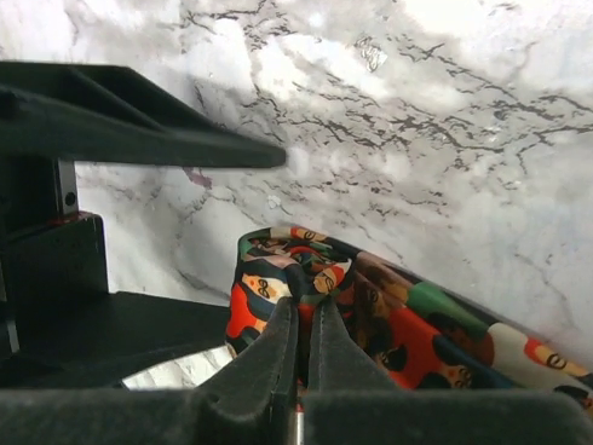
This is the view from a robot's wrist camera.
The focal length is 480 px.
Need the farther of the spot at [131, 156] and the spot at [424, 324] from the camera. The spot at [131, 156]
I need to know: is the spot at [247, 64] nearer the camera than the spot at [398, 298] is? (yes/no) No
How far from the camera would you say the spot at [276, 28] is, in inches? About 6 in
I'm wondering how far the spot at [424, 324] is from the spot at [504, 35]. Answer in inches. About 3 in
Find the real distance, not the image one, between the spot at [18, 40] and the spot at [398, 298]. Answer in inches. About 14 in
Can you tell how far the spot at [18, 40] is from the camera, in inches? About 14 in
